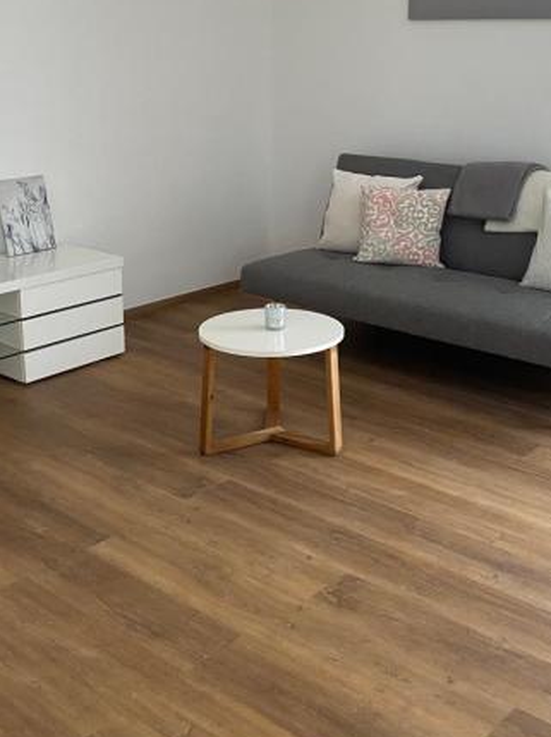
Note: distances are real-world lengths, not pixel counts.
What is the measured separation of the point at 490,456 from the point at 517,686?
1280 mm

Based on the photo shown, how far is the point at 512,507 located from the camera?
126 inches

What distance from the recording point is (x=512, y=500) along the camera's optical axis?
324cm

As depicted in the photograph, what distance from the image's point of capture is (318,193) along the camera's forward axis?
18.1 feet

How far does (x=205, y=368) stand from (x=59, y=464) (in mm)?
601

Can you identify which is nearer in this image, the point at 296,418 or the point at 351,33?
the point at 296,418

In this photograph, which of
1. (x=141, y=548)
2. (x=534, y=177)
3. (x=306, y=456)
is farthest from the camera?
(x=534, y=177)

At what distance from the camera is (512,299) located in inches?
155

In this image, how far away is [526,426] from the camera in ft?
12.5

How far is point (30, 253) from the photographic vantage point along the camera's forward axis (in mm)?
4566

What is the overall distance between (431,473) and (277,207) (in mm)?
2709

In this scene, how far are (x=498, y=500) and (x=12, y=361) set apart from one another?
2.15 metres

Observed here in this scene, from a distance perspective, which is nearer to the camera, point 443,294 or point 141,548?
point 141,548

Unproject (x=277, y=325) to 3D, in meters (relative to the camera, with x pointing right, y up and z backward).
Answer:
(0.01, 0.15, -3.55)

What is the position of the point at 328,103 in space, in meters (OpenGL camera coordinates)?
(0.29, 1.43, -5.32)

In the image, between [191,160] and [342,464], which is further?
[191,160]

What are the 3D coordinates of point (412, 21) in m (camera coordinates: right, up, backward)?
(0.68, 1.72, -4.82)

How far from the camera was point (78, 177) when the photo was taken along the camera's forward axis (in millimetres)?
4763

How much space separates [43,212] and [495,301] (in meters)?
2.10

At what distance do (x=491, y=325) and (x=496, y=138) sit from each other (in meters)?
1.27

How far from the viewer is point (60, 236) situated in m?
4.76

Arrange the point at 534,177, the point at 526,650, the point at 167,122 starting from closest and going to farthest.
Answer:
the point at 526,650
the point at 534,177
the point at 167,122

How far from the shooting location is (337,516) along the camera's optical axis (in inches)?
125
